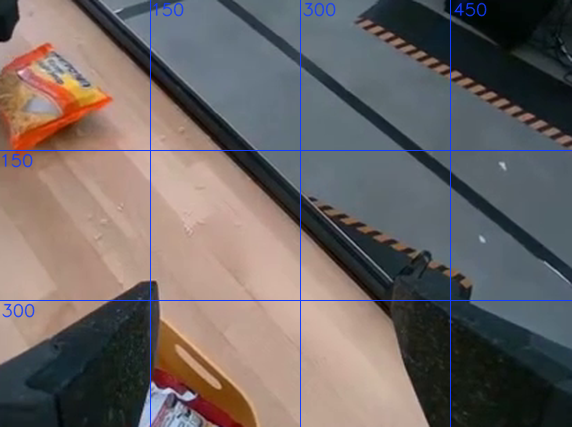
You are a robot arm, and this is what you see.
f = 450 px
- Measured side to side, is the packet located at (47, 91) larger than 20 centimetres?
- No
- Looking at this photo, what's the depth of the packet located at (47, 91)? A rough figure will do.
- 49 centimetres
